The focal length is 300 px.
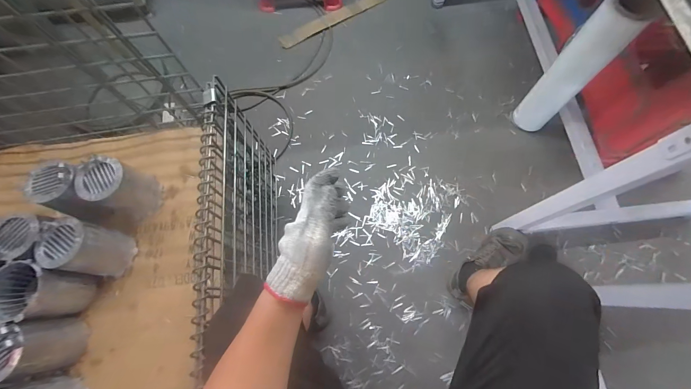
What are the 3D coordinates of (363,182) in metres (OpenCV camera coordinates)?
(0.065, -0.044, 1.071)

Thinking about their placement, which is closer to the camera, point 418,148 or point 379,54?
point 418,148

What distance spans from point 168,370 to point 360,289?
53.9 cm

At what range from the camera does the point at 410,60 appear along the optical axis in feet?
4.041

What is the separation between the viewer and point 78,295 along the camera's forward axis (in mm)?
543

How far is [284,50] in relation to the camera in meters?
1.269

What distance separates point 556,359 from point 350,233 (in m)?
0.667

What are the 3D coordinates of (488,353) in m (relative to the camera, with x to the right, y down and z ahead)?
(0.216, 0.240, 0.453)

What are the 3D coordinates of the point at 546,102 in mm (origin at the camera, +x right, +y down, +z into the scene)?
(639, -295, 958)

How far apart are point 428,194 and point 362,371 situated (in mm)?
584

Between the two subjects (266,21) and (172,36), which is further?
(266,21)

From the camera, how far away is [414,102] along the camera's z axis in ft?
3.794

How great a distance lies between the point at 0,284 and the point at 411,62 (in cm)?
130.3

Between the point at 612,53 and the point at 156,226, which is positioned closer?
the point at 156,226

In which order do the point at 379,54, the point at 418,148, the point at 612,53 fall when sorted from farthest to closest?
the point at 379,54, the point at 418,148, the point at 612,53

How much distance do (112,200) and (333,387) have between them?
1.649 ft

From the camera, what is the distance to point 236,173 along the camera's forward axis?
0.660 metres

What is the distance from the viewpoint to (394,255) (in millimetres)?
975

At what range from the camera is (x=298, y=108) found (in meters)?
1.158

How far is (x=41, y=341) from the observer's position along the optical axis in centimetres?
46.6

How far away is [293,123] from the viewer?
3.725ft

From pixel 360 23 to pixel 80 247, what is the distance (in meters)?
1.244

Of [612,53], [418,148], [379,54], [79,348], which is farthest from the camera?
[379,54]
